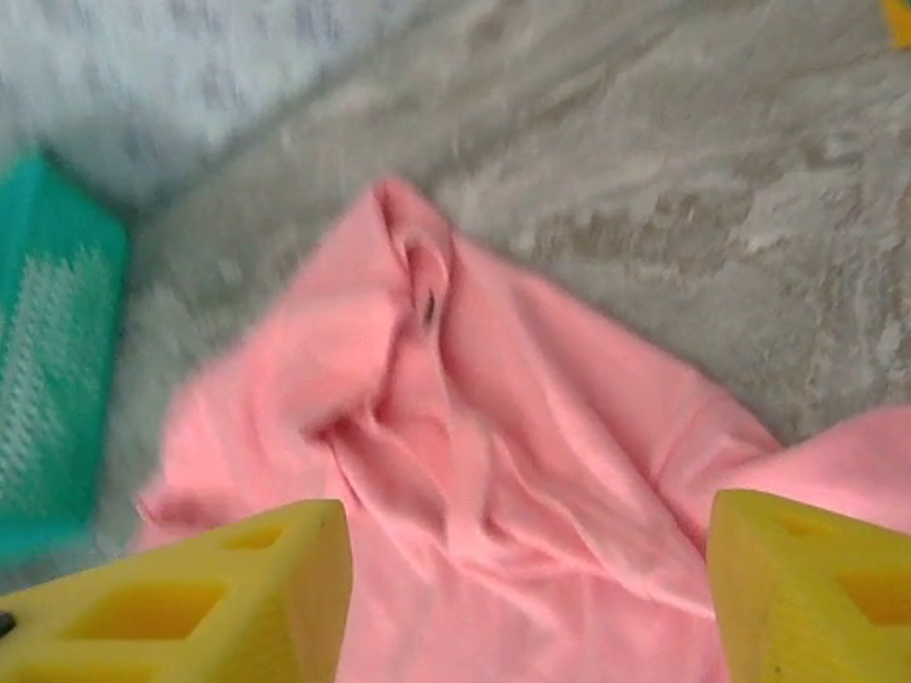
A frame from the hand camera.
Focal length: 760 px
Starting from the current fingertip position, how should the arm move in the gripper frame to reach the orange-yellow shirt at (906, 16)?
16.0 centimetres to the right, then 2.5 centimetres up, then 25.3 centimetres forward
